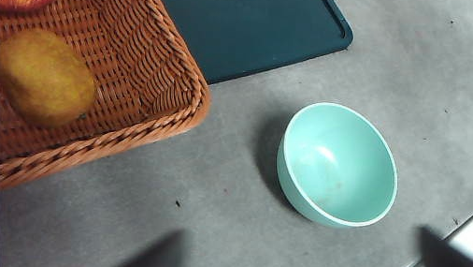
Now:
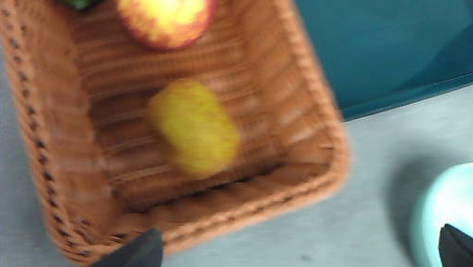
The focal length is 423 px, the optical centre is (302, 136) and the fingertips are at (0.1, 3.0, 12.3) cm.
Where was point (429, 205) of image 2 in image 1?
[288, 142]
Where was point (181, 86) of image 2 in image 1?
[32, 33]
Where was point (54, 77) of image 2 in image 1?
out of view
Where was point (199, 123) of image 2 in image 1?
[51, 64]
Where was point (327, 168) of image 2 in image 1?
[188, 105]
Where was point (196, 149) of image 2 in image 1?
[49, 89]
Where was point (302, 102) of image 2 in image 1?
[159, 54]
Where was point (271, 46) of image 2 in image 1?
[126, 8]
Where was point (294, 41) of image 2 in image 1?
out of view
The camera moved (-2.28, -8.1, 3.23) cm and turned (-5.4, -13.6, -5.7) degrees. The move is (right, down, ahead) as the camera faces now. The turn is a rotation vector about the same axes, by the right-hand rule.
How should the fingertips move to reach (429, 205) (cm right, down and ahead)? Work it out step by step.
Match in image 1: (288, 142)
Lens distortion: small
Corrected for the turn = (288, 142) rotated by (5.4, 13.6, 5.7) degrees = (391, 105)
Shift in y = 105 - 205 = -100 px
Pixels from centre = 105 - 136 = -31 px
Depth = (focal length × move down - pixels from centre × move ahead) / shift = (423 × (-8.1) - (-31) × 3.23) / (-100) = (-3426.3 - (-100.13)) / (-100) = -3326.17 / (-100) = 33.3 cm
Right of the camera = (x - centre x) × depth / focal length = (429 - 302) × 33.3 / 423 = 10.0 cm
Down from the camera = (y - centre y) × depth / focal length = (205 - 136) × 33.3 / 423 = 5.4 cm
From the fingertips = (right, down, depth) - fingertips = (10.0, 5.4, 33.3) - (0.1, 3.0, 12.3) = (9.9, 2.4, 21.0) cm
Would the fingertips close on that exact spot? no
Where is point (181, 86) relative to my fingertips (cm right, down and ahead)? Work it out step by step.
Match in image 1: (32, 33)
Lens distortion: small
Corrected for the turn = (32, 33) rotated by (5.4, 13.6, 5.7) degrees = (163, -16)
Shift in y = -16 - 86 = -102 px
Pixels from centre = -16 - 136 = -152 px
Depth = (focal length × move down - pixels from centre × move ahead) / shift = (423 × (-8.1) - (-152) × 3.23) / (-102) = (-3426.3 - (-490.96)) / (-102) = -2935.34 / (-102) = 28.8 cm
Right of the camera = (x - centre x) × depth / focal length = (181 - 302) × 28.8 / 423 = -8.2 cm
Down from the camera = (y - centre y) × depth / focal length = (86 - 136) × 28.8 / 423 = -3.4 cm
From the fingertips = (right, down, depth) - fingertips = (-8.2, -3.4, 28.8) - (0.1, 3.0, 12.3) = (-8.3, -6.4, 16.5) cm
Would the fingertips close on that exact spot? no
